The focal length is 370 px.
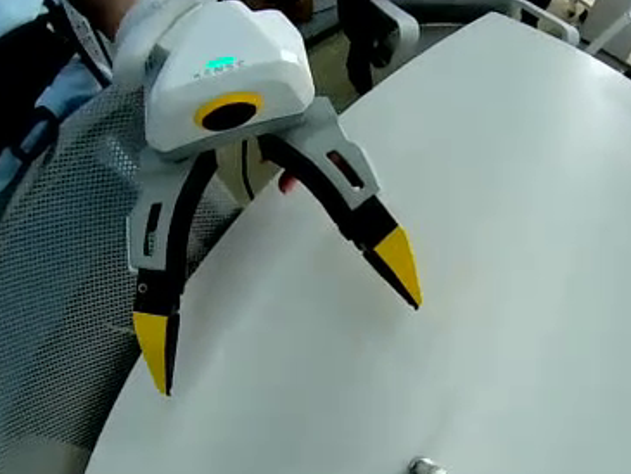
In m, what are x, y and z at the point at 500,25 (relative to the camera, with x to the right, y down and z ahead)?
(0.256, -0.366, 0.470)

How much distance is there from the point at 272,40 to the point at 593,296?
0.284m

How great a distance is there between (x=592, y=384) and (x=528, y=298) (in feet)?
0.276

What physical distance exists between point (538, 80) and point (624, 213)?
0.706 feet

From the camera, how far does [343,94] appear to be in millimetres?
1594

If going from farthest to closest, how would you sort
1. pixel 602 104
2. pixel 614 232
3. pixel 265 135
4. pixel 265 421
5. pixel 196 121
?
pixel 602 104
pixel 614 232
pixel 265 421
pixel 265 135
pixel 196 121

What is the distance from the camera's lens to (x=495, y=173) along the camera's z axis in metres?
0.301

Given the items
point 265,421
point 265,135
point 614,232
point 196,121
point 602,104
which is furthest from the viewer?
point 602,104

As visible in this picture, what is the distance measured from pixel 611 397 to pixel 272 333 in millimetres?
259

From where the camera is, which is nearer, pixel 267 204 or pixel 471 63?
pixel 267 204

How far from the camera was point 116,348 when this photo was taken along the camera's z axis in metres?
0.286

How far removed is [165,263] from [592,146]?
0.413 meters

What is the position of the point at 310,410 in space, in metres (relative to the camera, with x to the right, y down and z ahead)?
(-0.007, 0.111, 0.220)

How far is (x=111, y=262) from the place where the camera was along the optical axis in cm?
27.4

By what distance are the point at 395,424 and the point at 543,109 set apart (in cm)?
37.3

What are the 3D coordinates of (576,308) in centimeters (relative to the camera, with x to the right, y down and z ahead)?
(19.8, 4.7, 22.5)

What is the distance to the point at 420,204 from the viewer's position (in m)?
0.289

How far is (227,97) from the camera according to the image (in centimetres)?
13.0

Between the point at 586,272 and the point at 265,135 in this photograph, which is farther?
the point at 586,272

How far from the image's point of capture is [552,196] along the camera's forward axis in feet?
0.927

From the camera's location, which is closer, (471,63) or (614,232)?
(614,232)

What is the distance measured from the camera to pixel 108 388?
11.05 inches

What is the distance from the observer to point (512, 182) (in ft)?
0.964
